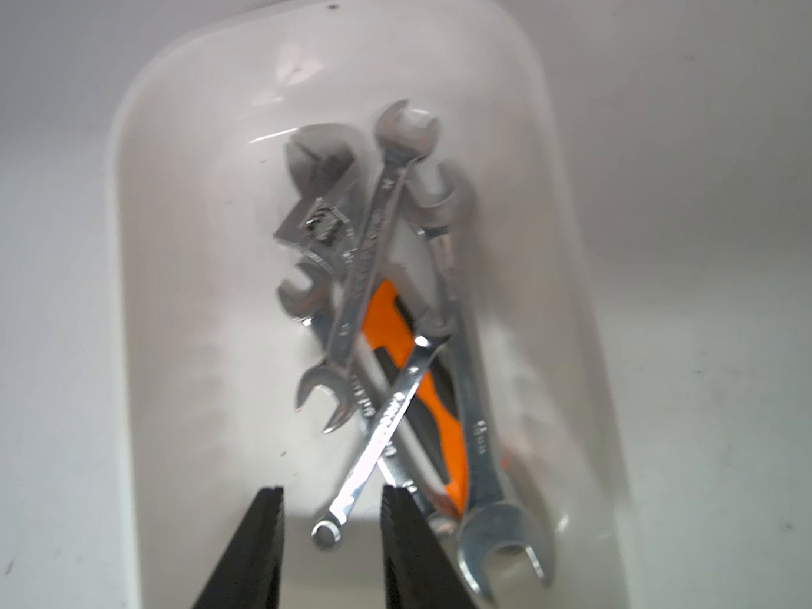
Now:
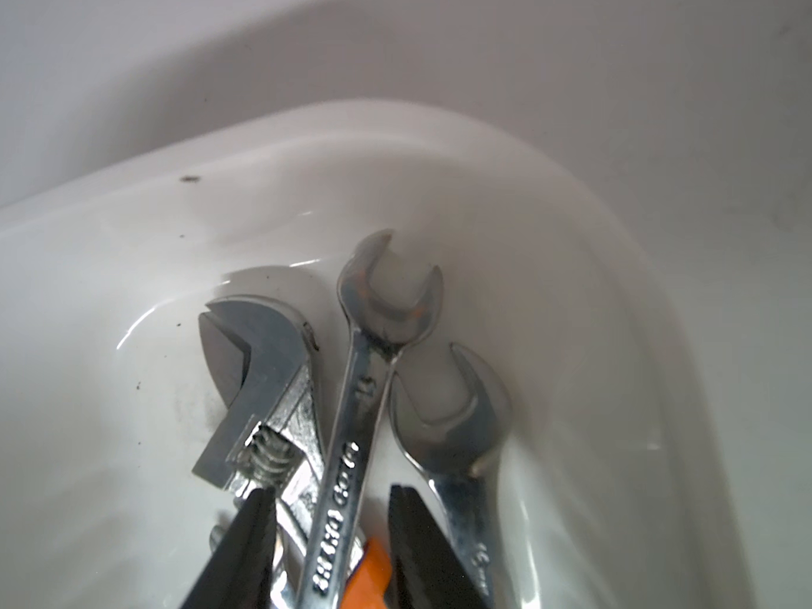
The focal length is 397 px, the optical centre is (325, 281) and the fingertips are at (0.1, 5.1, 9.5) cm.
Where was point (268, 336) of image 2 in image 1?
[332, 151]
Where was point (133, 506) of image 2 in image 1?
[218, 281]
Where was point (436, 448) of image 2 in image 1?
[424, 218]
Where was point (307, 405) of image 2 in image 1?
[351, 195]
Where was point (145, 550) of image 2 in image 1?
[222, 310]
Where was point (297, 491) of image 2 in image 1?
[341, 247]
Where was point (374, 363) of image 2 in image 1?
[390, 168]
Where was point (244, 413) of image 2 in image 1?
[312, 197]
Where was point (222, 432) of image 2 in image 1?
[296, 210]
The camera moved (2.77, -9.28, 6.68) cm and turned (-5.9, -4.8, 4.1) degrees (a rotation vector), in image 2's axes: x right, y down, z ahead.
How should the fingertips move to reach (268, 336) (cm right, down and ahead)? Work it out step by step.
In image 1: (332, 151)
Lens distortion: small, but non-square pixels can throw off triangulation
Estimated depth ~ 11.7 cm
Right of the camera = (x - centre x) * depth / focal length = (268 - 325) * 11.7 / 397 = -1.7 cm
Down from the camera = (y - centre y) * depth / focal length = (336 - 281) * 11.7 / 397 = 1.6 cm
From the fingertips = (right, down, depth) - fingertips = (-1.7, 1.6, 11.7) - (0.1, 5.1, 9.5) = (-1.8, -3.5, 2.2) cm
Would closing now pinch that exact spot? no
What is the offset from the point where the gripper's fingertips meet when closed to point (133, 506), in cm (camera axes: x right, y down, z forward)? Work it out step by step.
In image 1: (218, 281)
Lens distortion: small
With the camera's turn undone = (218, 281) rotated by (5.9, 4.8, -4.1) degrees = (251, 247)
Disparity in y = 247 - 506 = -259 px
Pixels from centre = 247 - 281 = -34 px
Depth = (focal length * move down - pixels from centre * move ahead) / disparity = (397 * (-9.28) - (-34) * 6.68) / (-259) = (-3684.16 - (-227.12)) / (-259) = -3457.04 / (-259) = 13.3 cm
Right of the camera ~ -6.5 cm
Down from the camera ~ 7.0 cm
From the fingertips = (right, down, depth) - fingertips = (-6.5, 7.0, 13.3) - (0.1, 5.1, 9.5) = (-6.6, 1.9, 3.8) cm
Would closing now pinch that exact spot? no
